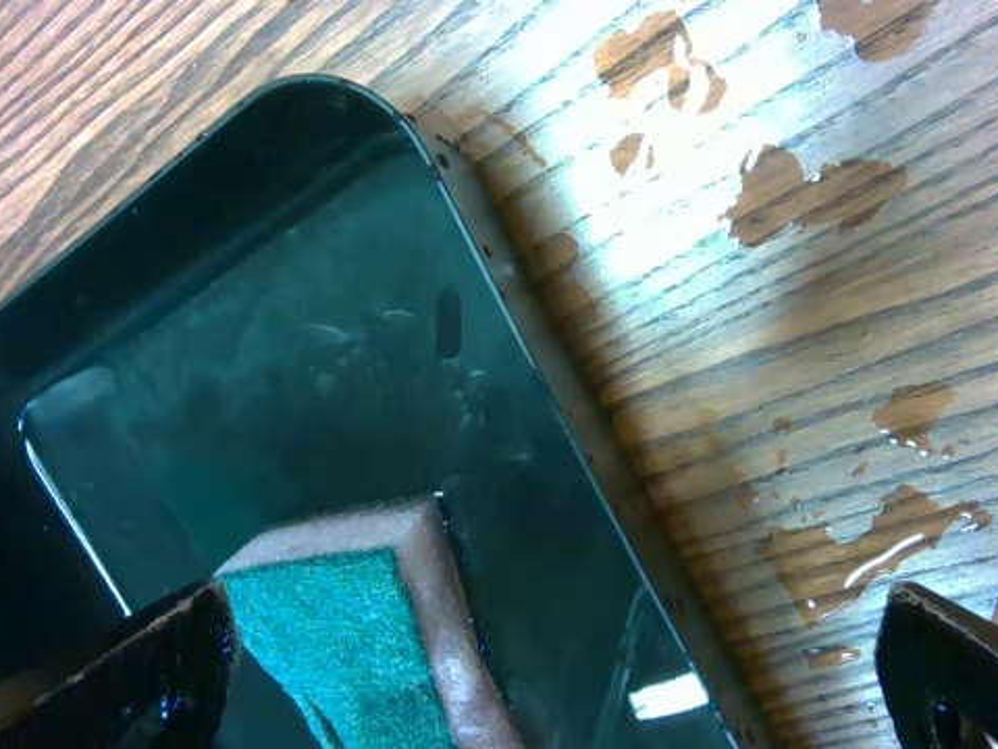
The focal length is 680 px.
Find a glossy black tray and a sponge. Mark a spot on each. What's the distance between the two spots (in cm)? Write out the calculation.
Glossy black tray: pixel (265, 365), depth ≈ 17.9 cm
Sponge: pixel (344, 589), depth ≈ 15.4 cm
Difference in the image plane ≈ 5.9 cm
Depth difference = 17.9 - 15.4 = 2.5 cm
Straight-line distance = sqrt(difference in the image plane^2 + depth difference^2) = sqrt(5.9^2 + 2.5^2) = 6.4 cm
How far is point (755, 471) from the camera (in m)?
0.152
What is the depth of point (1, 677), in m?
0.184
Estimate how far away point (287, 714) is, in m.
0.206
